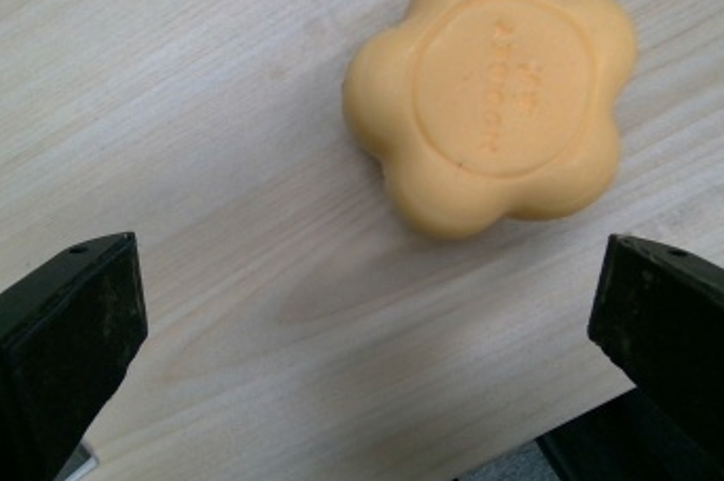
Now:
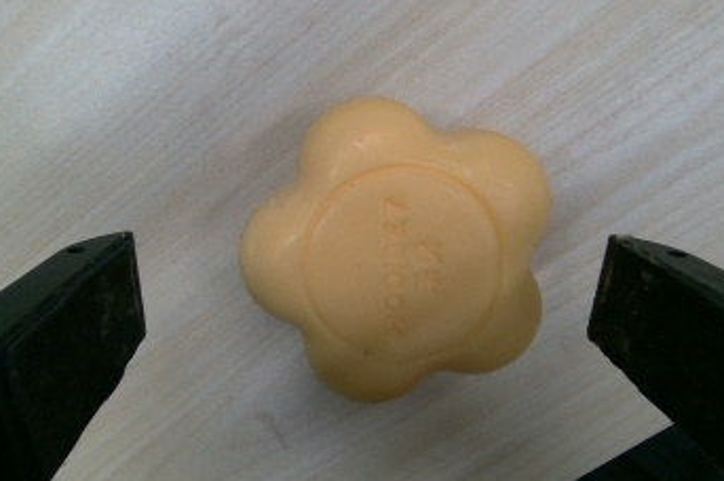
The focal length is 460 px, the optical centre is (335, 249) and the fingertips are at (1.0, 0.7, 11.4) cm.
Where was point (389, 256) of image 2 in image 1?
[492, 75]
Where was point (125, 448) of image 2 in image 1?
[171, 310]
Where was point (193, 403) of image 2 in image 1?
[250, 268]
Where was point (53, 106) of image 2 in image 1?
out of view
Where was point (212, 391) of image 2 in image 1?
[271, 258]
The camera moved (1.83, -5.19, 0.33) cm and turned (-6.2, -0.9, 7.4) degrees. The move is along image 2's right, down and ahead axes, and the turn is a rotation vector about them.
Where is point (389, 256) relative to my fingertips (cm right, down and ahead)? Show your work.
Match in image 1: (492, 75)
Lens distortion: small
Without the rotation = (492, 75) rotated by (6.2, 0.9, -7.4) degrees = (480, -6)
Parallax in y = -6 - 256 = -262 px
Pixels from centre = -6 - 249 = -255 px
Depth = (focal length * move down - pixels from centre * move ahead) / parallax = (460 * (-5.19) - (-255) * 0.33) / (-262) = (-2387.4 - (-84.15)) / (-262) = -2303.25 / (-262) = 8.8 cm
Right of the camera = (x - centre x) * depth / focal length = (389 - 335) * 8.8 / 460 = 1.0 cm
Down from the camera = (y - centre y) * depth / focal length = (256 - 249) * 8.8 / 460 = 0.1 cm
Offset = (right, down, depth) - fingertips = (1.0, 0.1, 8.8) - (1.0, 0.7, 11.4) = (0.0, -0.6, -2.6) cm
Is that point where the fingertips would close? maybe
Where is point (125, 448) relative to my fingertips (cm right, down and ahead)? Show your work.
Match in image 1: (171, 310)
Lens distortion: small
Without the rotation = (171, 310) rotated by (6.2, 0.9, -7.4) degrees = (187, 280)
Parallax in y = 280 - 448 = -168 px
Pixels from centre = 280 - 249 = 31 px
Depth = (focal length * move down - pixels from centre * move ahead) / parallax = (460 * (-5.19) - 31 * 0.33) / (-168) = (-2387.4 - 10.23) / (-168) = -2397.63 / (-168) = 14.3 cm
Right of the camera = (x - centre x) * depth / focal length = (125 - 335) * 14.3 / 460 = -6.5 cm
Down from the camera = (y - centre y) * depth / focal length = (448 - 249) * 14.3 / 460 = 6.2 cm
Offset = (right, down, depth) - fingertips = (-6.5, 6.2, 14.3) - (1.0, 0.7, 11.4) = (-7.5, 5.5, 2.9) cm
Is that point where the fingertips would close? no
